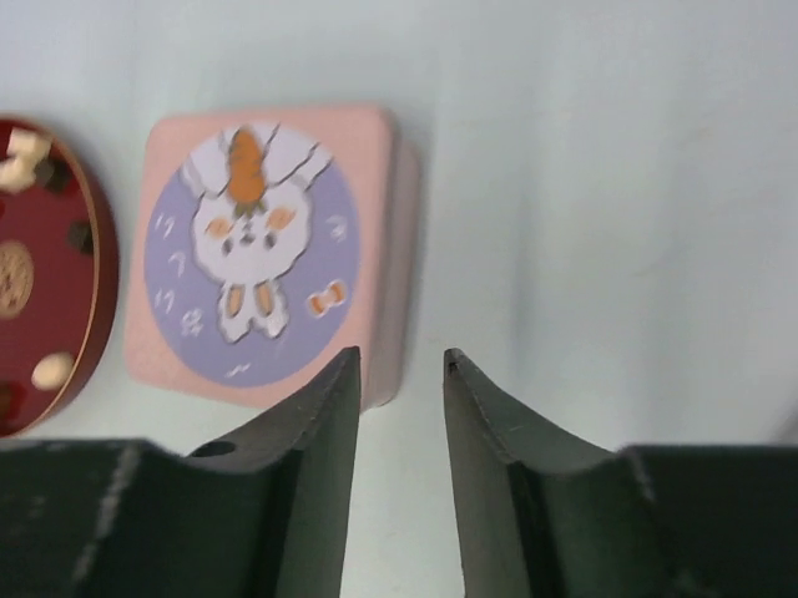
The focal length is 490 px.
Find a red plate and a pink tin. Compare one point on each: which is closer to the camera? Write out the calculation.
Red plate: pixel (59, 302), depth: about 43.4 cm
Pink tin: pixel (267, 268), depth: about 28.7 cm
Depths: 28.7 < 43.4
Closer to the camera: pink tin
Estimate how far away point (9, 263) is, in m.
0.461
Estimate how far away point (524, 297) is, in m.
0.296
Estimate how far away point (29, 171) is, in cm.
44.5
